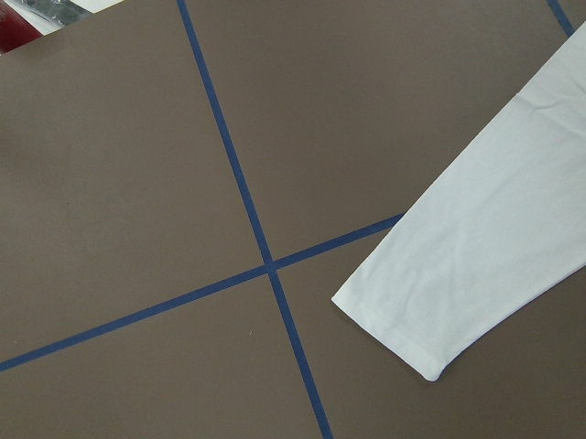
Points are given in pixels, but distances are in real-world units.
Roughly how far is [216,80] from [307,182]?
0.17m

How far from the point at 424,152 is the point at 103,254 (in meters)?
0.38

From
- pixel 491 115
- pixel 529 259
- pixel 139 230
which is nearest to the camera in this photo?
pixel 529 259

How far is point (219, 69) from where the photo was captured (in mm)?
522

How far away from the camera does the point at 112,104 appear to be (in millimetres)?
533

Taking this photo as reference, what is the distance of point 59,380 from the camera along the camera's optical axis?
0.47 m

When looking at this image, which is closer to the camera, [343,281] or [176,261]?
[343,281]

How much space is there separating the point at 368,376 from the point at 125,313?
0.898 ft

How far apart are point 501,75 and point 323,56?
0.20 metres

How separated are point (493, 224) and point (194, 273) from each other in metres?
0.32

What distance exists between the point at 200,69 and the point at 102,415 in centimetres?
41.4

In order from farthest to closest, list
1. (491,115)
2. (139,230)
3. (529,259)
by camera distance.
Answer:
(139,230)
(491,115)
(529,259)

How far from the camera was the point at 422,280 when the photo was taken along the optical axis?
0.44m

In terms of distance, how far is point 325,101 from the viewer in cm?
49.4

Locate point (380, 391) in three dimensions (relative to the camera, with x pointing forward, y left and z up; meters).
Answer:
(0.426, -0.087, -0.170)

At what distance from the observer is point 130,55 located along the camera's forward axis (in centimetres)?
54.4

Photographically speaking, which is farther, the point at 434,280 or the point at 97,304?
the point at 97,304

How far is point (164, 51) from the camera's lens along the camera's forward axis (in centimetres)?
53.8

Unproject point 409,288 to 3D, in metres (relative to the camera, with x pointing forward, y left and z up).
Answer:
(0.439, -0.120, -0.069)

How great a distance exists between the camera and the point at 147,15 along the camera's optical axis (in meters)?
0.55

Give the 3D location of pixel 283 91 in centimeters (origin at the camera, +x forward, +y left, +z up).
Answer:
(50.4, 1.2, 15.5)

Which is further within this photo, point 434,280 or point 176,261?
point 176,261

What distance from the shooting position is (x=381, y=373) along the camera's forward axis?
42.9 centimetres
